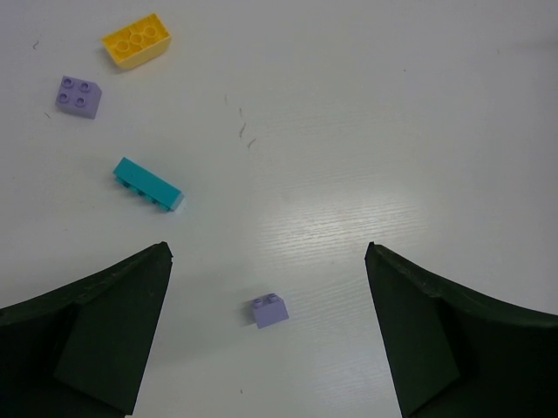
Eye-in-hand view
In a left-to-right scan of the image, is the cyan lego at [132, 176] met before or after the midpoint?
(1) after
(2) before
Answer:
(2) before
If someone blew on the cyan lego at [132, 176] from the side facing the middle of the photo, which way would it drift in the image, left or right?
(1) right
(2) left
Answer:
(2) left
